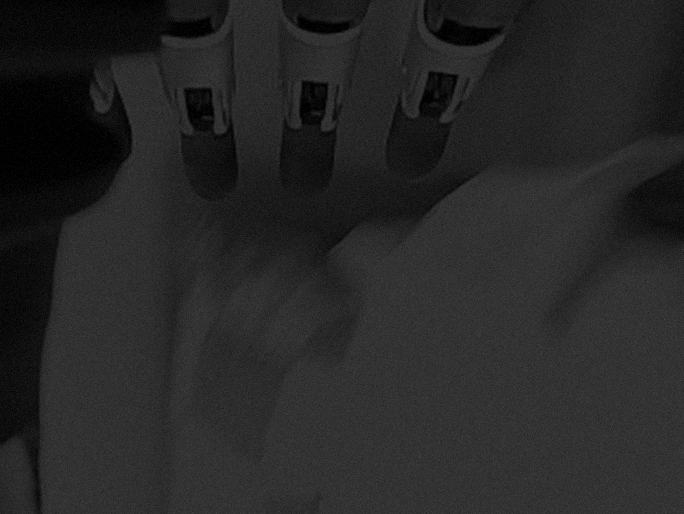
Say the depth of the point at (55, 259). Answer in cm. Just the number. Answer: 7.2
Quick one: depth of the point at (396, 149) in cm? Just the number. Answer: 17.2
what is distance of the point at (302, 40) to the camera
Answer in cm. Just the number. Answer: 14.1
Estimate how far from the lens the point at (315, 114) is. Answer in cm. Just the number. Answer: 16.8
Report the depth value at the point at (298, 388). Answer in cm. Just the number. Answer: 51.5
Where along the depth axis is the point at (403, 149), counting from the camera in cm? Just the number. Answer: 17.1
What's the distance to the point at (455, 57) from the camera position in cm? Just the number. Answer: 13.1
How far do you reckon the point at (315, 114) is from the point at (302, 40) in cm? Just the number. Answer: 2.9
